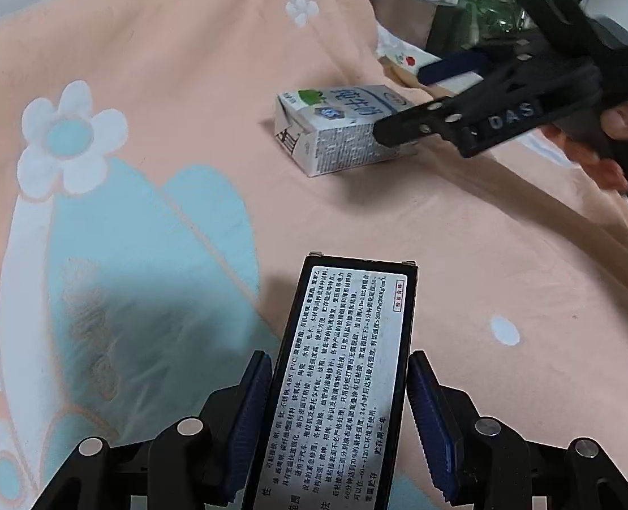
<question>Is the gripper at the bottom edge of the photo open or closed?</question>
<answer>Open, with its jaws apart.</answer>
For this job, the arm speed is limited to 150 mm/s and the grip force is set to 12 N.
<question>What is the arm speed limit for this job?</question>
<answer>The arm speed limit is 150 mm/s.</answer>
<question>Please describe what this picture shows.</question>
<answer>The picture shows a black box with a white label of printed text between two dark gripper jaws, while a second gripper near a person's hand reaches a small carton on a peach-coloured fabric with blue and white floral designs.</answer>
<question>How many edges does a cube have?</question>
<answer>A cube has twelve edges.</answer>
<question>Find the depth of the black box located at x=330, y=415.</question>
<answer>9.7 centimeters.</answer>
